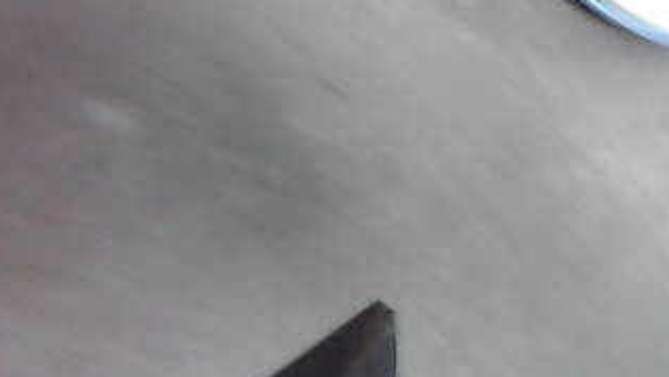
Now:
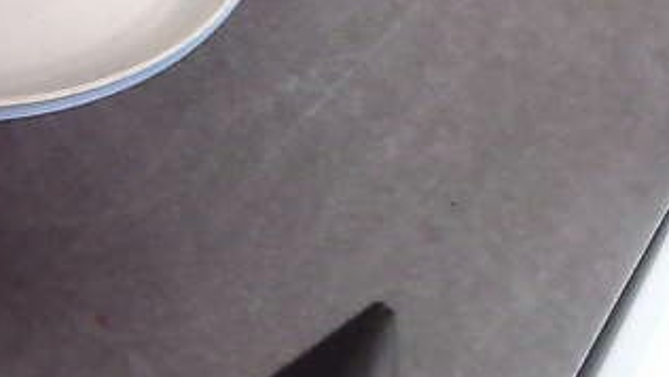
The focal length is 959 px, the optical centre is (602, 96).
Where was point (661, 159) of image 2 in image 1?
out of view
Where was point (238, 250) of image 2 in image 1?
[555, 298]
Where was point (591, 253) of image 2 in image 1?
out of view
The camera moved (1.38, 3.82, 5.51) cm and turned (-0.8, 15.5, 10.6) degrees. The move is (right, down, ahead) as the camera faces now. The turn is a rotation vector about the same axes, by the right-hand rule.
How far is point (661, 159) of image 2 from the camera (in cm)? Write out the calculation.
Match in image 1: out of view, so can't triangulate
Estimated depth ≈ 44.4 cm
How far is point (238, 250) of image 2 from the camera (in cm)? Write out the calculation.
Match in image 1: (555, 298)
Lens distortion: small
Corrected for the turn = (555, 298) rotated by (0.8, -15.5, -10.6) degrees = (326, 323)
Disparity in x = 326 − 238 = 88 px
Pixels from centre = 326 − 602 = -276 px
Depth = (focal length × move right − pixels from centre × move ahead) ÷ disparity = (959 × 1.38 − (-276) × 5.51) ÷ 88 = (1323.42 − (-1520.76)) ÷ 88 = 2844.18 ÷ 88 = 32.3 cm
